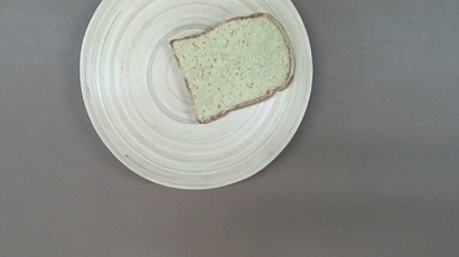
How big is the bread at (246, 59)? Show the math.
Actual size ≈ 14.2 cm
Edge pixels: (185, 83), (289, 44)
Size in the image = √((289 - 185)² + (83 - 44)²) = 111 px
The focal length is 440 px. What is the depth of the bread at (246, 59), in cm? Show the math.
Distance = focal length × actual size / size in the image = 440 × 14.2 / 111 = 56.3 cm
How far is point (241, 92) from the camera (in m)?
0.57
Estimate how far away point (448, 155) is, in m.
0.60
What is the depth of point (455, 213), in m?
0.62
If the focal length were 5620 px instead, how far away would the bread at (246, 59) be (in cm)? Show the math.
Distance = focal length × actual size / size in the image = 5620 × 14.2 / 111 = 719.0 cm
